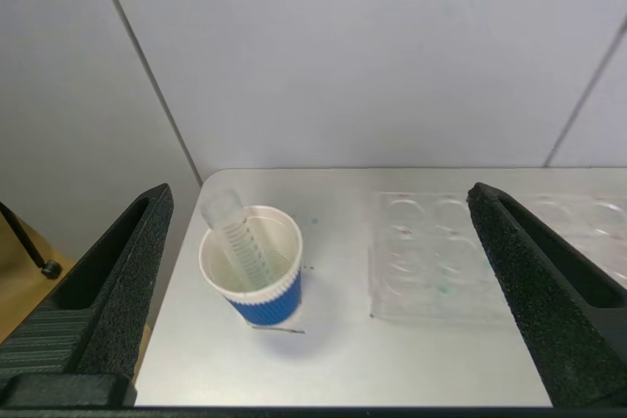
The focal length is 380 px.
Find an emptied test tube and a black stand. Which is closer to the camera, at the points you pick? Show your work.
Emptied test tube: at (222, 212), depth: about 32.4 cm
Black stand: at (50, 267), depth: about 144.3 cm
Depths: 32.4 < 144.3
Answer: emptied test tube
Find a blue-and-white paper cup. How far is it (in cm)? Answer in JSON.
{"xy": [266, 305], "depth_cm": 28.7}
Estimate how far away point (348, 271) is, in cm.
36.8
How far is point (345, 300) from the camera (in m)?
0.351
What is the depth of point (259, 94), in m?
0.374
